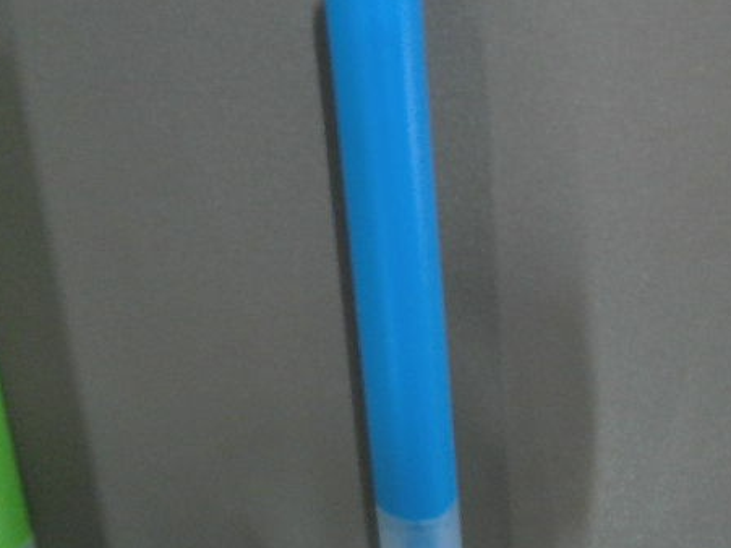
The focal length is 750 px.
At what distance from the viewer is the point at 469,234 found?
0.140 m

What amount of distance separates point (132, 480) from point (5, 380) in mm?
30

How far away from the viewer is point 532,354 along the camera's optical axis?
5.68 inches

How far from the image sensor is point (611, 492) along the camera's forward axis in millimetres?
150

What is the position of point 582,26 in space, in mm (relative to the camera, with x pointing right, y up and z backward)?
(39, 45, -135)

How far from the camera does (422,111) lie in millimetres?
124

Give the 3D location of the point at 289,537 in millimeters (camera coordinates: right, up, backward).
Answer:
(-15, -52, -147)

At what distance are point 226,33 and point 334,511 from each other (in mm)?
92

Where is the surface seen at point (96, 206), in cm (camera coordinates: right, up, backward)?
(-4.8, 1.2, -13.4)

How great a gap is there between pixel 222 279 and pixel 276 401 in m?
0.025

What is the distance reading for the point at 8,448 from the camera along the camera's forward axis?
134mm

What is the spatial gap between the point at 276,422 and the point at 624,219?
0.077m

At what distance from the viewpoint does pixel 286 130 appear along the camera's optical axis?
0.134 metres

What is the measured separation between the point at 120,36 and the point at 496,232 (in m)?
0.075

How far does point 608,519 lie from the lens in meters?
0.151

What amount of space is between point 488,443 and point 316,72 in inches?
3.06

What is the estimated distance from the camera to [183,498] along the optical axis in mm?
144

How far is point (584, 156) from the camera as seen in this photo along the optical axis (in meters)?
0.139
